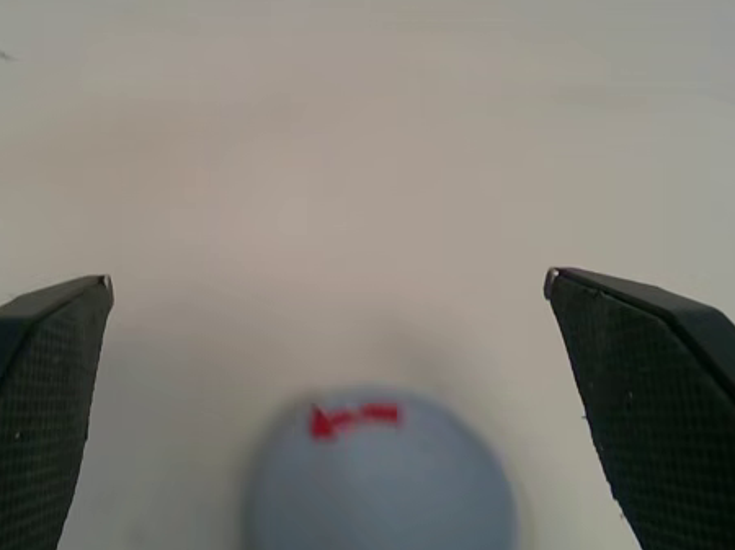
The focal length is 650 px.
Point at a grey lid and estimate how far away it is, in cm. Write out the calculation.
Position in the image: (383, 518)
Endpoints: (242, 512), (516, 512)
Apparent span = 516 - 242 = 274 px
True span ≈ 5.4 cm
Depth = focal length × true span / apparent span = 650 × 5.4 / 274 = 12.8 cm
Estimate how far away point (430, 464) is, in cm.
13.4
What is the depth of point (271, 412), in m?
0.149
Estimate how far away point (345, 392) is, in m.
0.150
